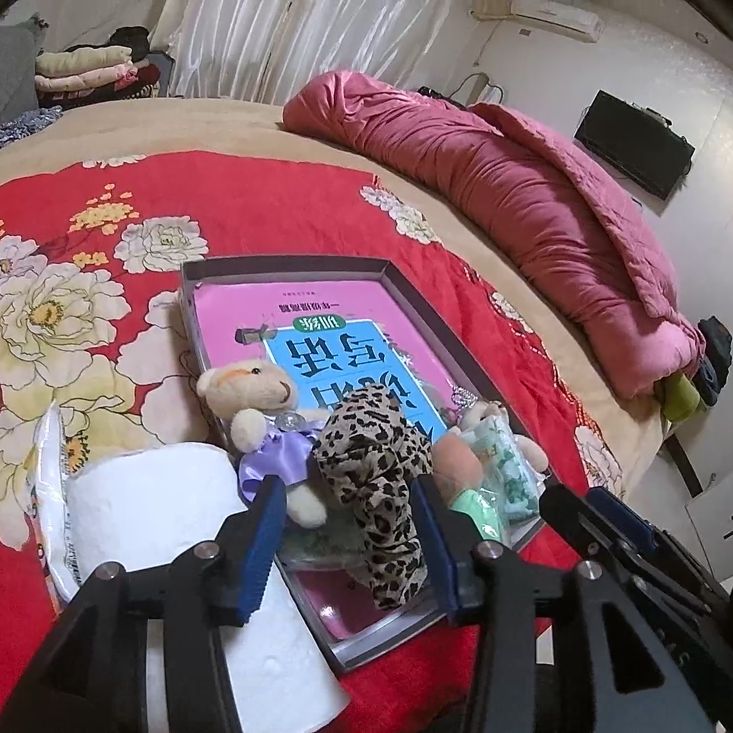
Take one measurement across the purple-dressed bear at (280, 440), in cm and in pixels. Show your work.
True span ≈ 4.4 cm
Edges: (240, 458), (325, 421)
Span in the image = √((325 - 240)² + (458 - 421)²) = 93 px
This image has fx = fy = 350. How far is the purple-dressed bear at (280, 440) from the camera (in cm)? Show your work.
Distance = focal length · true span / span in the image = 350 · 4.4 / 93 = 16.6 cm
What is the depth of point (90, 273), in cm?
25.2
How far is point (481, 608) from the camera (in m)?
0.063
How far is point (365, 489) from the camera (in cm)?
14.1
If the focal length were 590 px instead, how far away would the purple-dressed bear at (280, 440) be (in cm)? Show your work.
Distance = focal length · true span / span in the image = 590 · 4.4 / 93 = 27.9 cm
